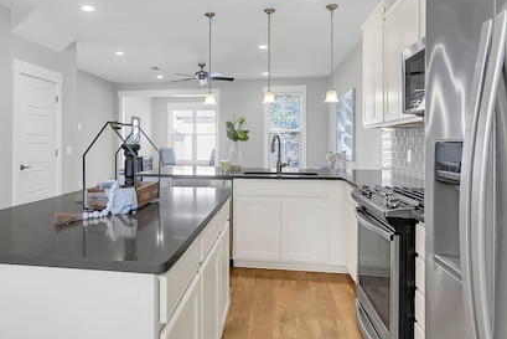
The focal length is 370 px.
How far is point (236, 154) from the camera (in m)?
4.078
